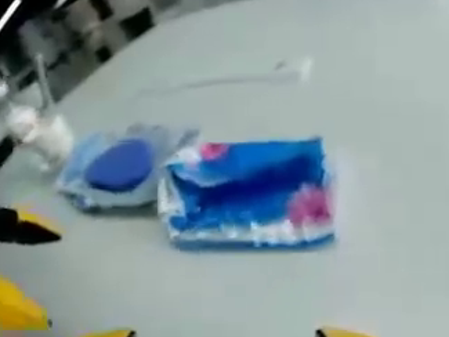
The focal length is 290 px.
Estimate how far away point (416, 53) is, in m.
0.28
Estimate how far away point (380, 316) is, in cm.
13.8
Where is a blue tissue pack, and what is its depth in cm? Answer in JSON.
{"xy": [243, 194], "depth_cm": 21.7}
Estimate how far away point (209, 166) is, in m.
0.25
